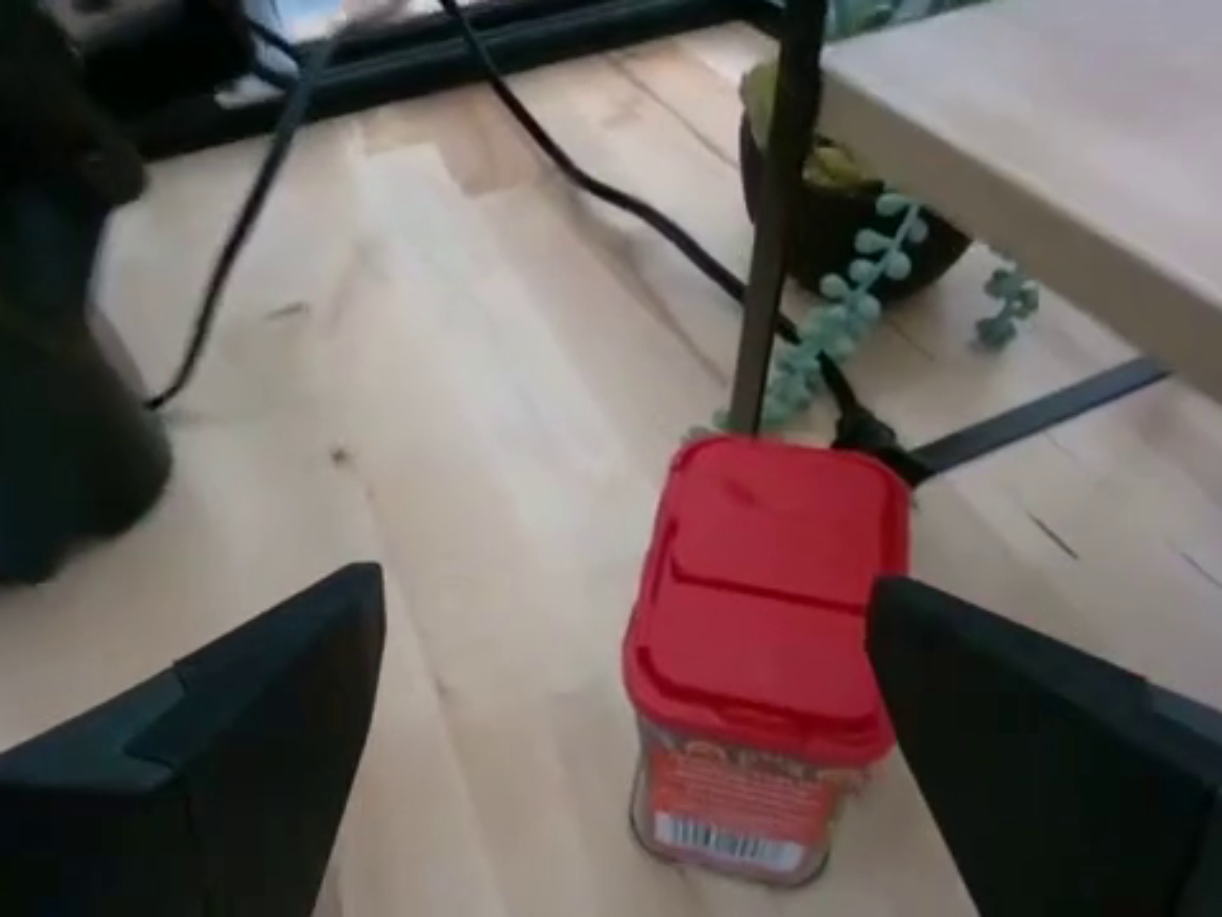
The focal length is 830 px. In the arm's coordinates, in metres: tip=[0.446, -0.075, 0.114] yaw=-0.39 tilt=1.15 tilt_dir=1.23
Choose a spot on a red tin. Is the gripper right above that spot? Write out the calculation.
Red tin: pixel (759, 648)
Going straight down, the gripper lands at: (654, 896)
Gap right in the image ≈ 0.021 m
Gap up in the image ≈ 0.013 m
Image right, in the arm's axes = (cos(yaw), sin(yaw)) = (cos(-0.39), sin(-0.39)) = (0.925, -0.380)
Image up, in the arm's axes = (-sin(yaw), cos(yaw)) = (0.380, 0.925)
Move = gap right × image right + gap up × image up = 0.021 × (0.925, -0.380) + 0.013 × (0.380, 0.925) = (0.024, 0.004) m
Goal = tip + move = (0.446, -0.075) + (0.024, 0.004) = (0.470, -0.071) m
Distance to move = √(0.024² + 0.004²) = 0.024 m
Lined up (within 0.02 m)? 0.024 ≥ 0.02, so no
